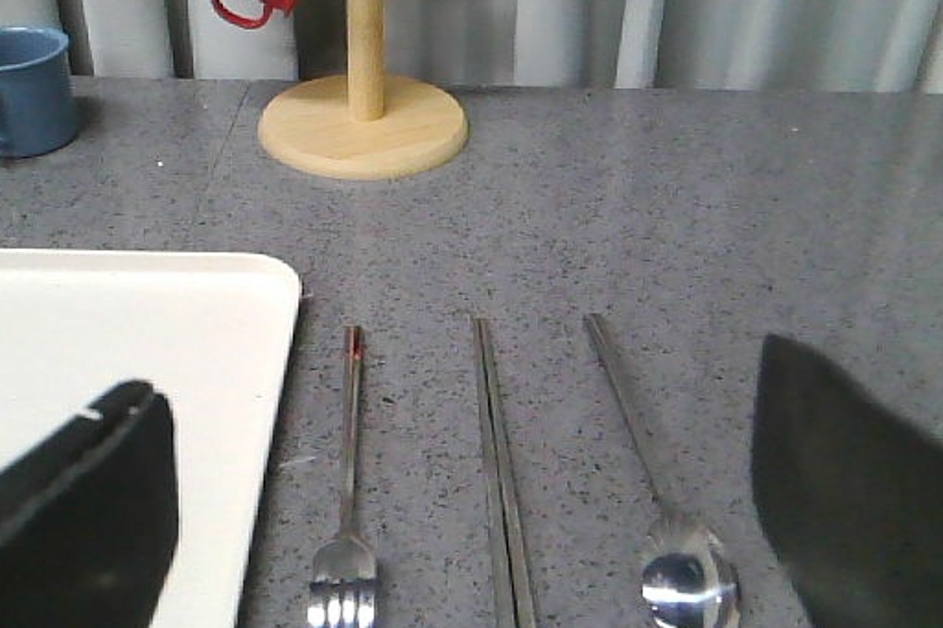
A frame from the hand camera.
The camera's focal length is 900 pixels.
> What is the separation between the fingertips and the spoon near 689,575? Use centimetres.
27.2 centimetres
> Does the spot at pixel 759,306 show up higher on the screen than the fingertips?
yes
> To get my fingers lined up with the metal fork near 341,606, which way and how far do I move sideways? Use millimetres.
left by 44 millimetres
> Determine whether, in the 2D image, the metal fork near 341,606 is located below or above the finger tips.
below
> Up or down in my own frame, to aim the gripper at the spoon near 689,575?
down
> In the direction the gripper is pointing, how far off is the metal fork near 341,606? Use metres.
0.157 metres
